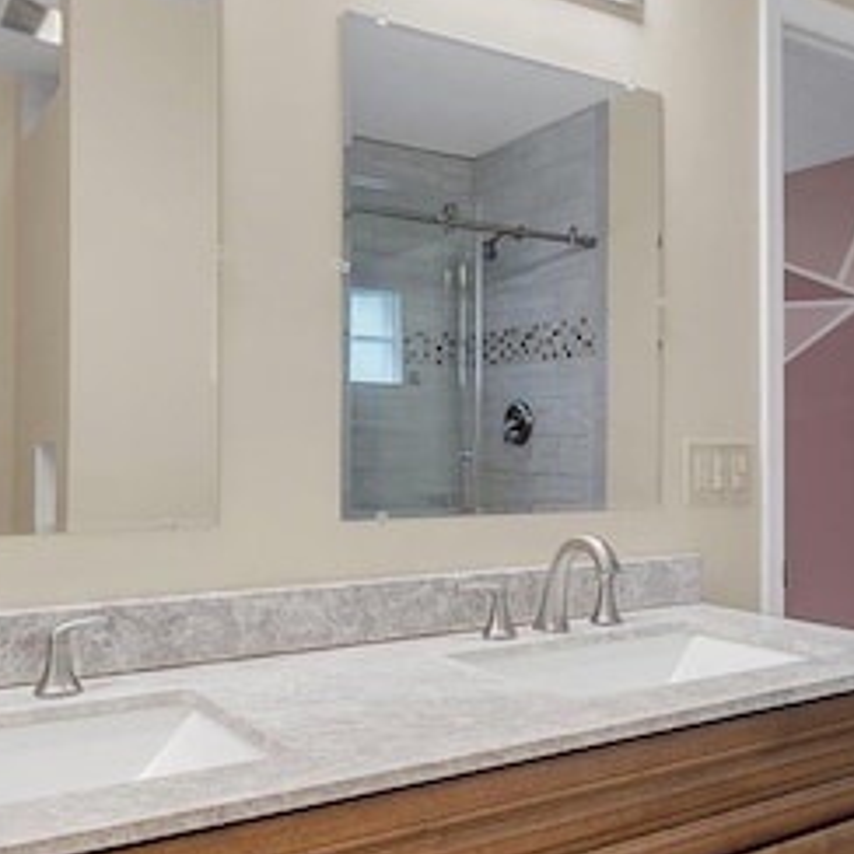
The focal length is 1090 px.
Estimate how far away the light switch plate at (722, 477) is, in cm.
211.1
